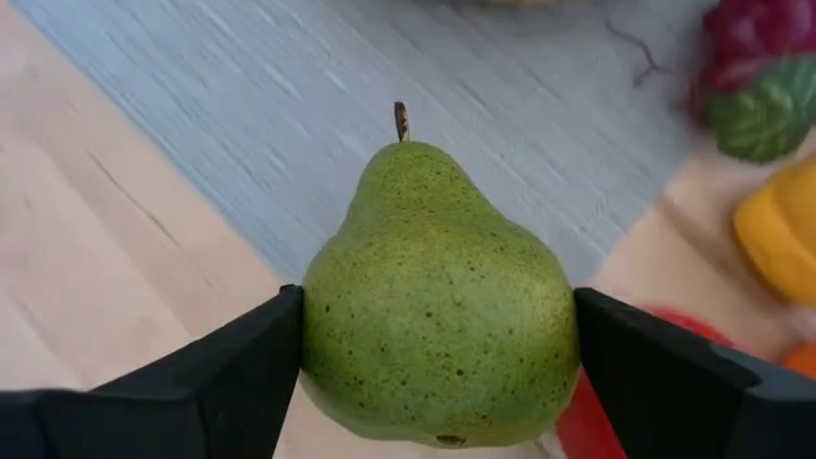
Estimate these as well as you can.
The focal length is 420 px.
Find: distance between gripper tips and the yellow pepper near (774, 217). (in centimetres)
about 18.7 cm
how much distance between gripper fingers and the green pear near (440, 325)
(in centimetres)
about 2.4 cm
